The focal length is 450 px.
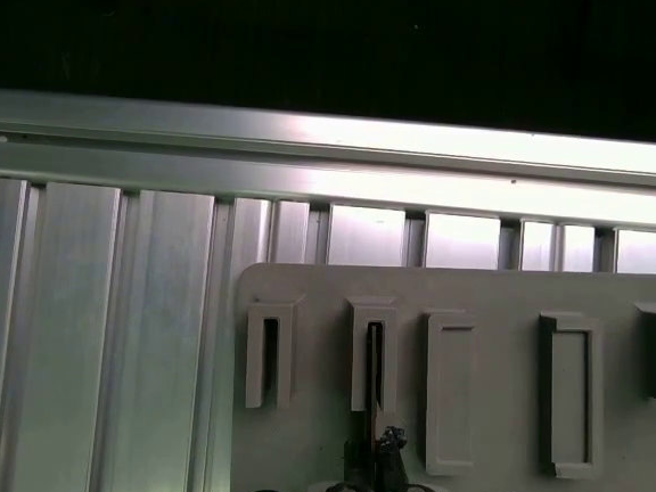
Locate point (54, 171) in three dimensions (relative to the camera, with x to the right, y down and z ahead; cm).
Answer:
(-11.0, -3.0, 17.9)

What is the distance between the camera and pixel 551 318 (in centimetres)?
17.2

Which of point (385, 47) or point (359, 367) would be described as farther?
point (385, 47)

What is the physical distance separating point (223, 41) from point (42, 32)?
1.156 feet

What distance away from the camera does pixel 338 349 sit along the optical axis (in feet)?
0.574

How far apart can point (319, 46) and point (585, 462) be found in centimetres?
84.7

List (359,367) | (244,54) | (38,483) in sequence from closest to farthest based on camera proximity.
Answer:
1. (359,367)
2. (38,483)
3. (244,54)

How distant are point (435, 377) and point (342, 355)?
0.036m

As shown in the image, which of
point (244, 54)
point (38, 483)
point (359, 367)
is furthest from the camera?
point (244, 54)

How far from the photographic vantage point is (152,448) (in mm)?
177

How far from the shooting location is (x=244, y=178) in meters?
0.181

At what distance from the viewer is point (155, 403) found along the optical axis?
17.7cm

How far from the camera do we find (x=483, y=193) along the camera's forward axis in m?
0.185

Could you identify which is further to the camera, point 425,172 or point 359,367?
point 425,172

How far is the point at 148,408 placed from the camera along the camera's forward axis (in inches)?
6.98

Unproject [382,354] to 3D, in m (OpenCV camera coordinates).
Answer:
(0.018, 0.037, 0.154)

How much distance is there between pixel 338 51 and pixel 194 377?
0.813m

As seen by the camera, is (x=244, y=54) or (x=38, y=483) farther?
(x=244, y=54)

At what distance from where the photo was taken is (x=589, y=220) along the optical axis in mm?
187

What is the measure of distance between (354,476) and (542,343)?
0.297 ft

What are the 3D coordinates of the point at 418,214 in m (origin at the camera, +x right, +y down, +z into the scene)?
(0.037, -0.013, 0.186)

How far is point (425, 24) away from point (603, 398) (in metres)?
0.858

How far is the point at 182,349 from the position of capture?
0.178 m
